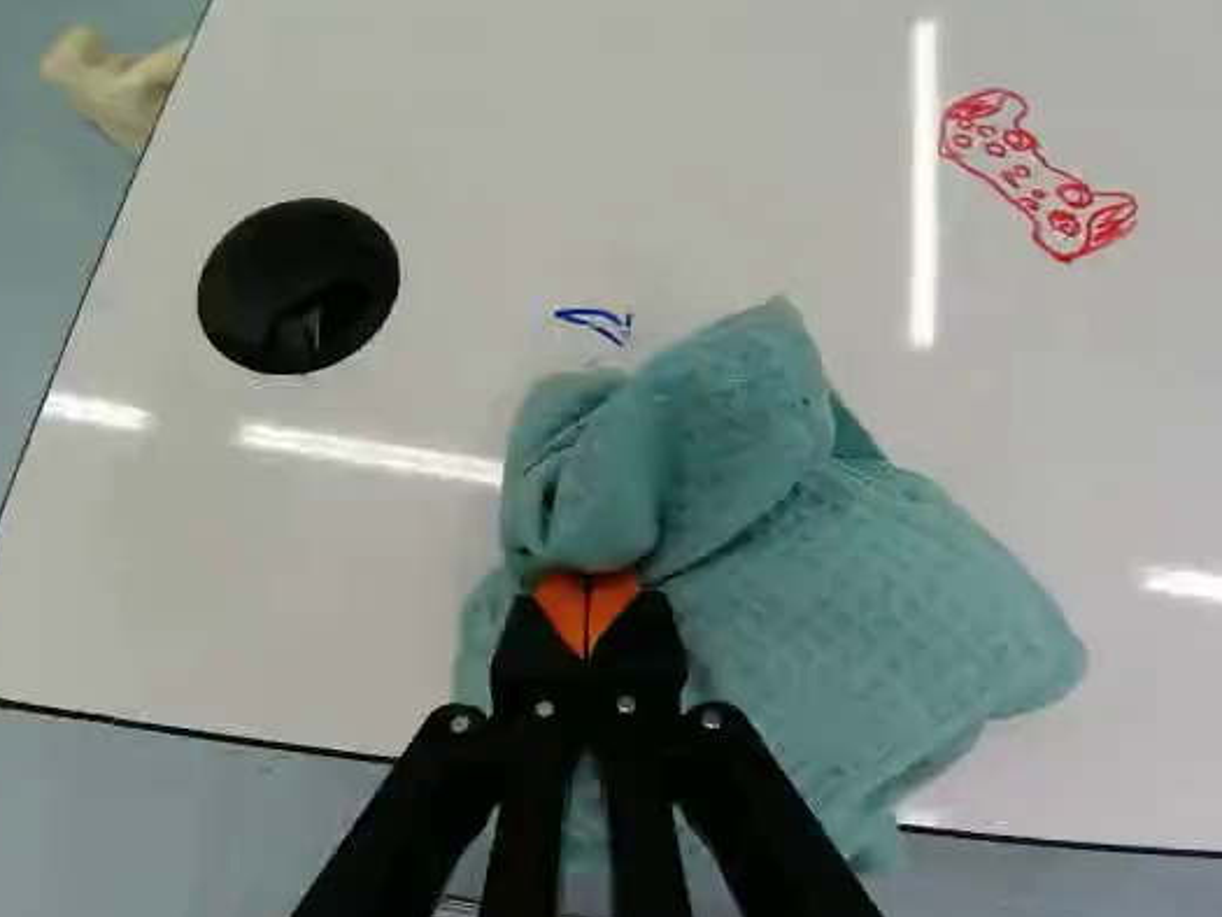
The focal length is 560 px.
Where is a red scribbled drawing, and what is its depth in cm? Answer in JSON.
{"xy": [1036, 171], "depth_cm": 25.8}
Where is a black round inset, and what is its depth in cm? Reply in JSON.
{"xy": [296, 282], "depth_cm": 24.6}
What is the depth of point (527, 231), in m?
0.252
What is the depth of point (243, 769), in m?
0.850
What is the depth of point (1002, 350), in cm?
23.5
